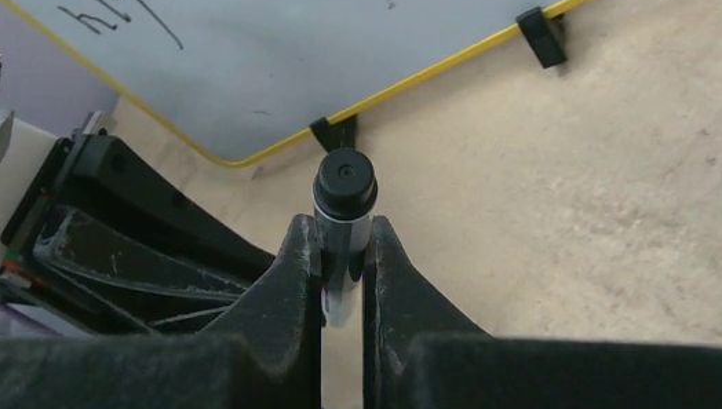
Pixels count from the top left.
1. Determine whether pixel (76, 284) is located at a distance greater than 420 mm from the camera. (Y/N)
N
2. Between pixel (50, 18) and pixel (587, 165), which is at greater depth?
pixel (50, 18)
3. Estimate the distance between the camera and pixel (186, 375).
34 mm
4. How far away does pixel (127, 139) sit from the point where this was shot?
679 mm
5. Give me the range from the camera to pixel (134, 278).
239 mm
6. How far back from the lens is pixel (142, 295)?
245 mm
